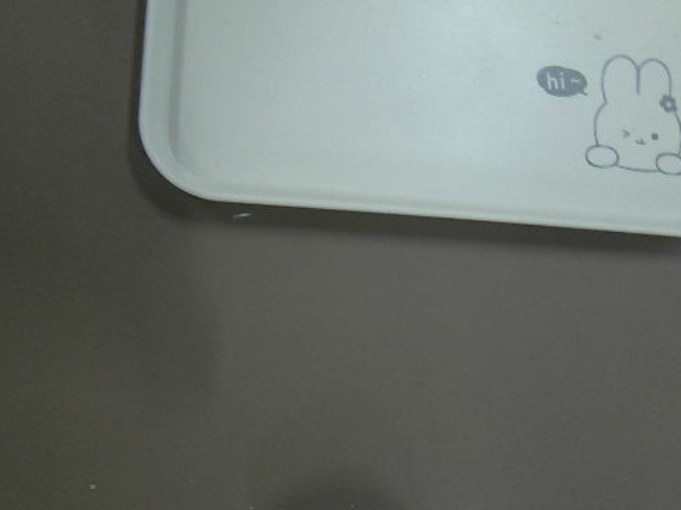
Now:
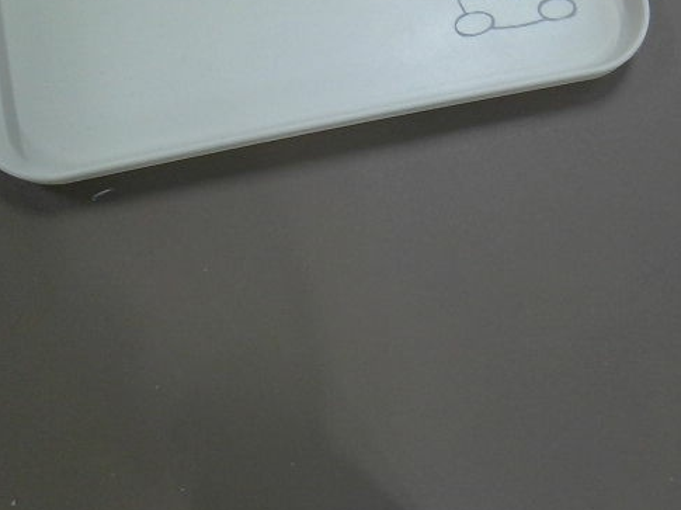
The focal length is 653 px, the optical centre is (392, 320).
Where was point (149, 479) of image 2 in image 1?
[225, 493]
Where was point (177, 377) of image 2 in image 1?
[271, 406]
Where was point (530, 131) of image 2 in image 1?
[620, 266]
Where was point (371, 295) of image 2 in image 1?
[455, 375]
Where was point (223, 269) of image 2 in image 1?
[335, 317]
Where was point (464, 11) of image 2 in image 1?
[596, 143]
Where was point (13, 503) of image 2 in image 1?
[93, 487]
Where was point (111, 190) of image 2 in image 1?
[251, 215]
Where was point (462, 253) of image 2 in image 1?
[539, 358]
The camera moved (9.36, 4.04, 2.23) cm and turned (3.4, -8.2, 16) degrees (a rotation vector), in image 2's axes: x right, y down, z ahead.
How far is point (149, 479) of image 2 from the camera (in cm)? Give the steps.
Match in image 1: (225, 493)
Lens distortion: small
With the camera's turn undone = (225, 493) rotated by (-3.4, 8.2, -16) degrees = (377, 557)
Disparity in x = 377 - 149 = 228 px
Pixels from centre = 377 - 392 = -15 px
Depth = (focal length * move right - pixels from centre * move ahead) / disparity = (653 * 9.36 - (-15) * 2.23) / 228 = (6112.08 - (-33.45)) / 228 = 6145.53 / 228 = 27.0 cm
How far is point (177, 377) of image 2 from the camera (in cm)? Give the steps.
Match in image 1: (271, 406)
Lens distortion: small
With the camera's turn undone = (271, 406) rotated by (-3.4, 8.2, -16) degrees = (397, 461)
Disparity in x = 397 - 177 = 220 px
Pixels from centre = 397 - 392 = 5 px
Depth = (focal length * move right - pixels from centre * move ahead) / disparity = (653 * 9.36 - 5 * 2.23) / 220 = (6112.08 - 11.15) / 220 = 6100.93 / 220 = 27.7 cm
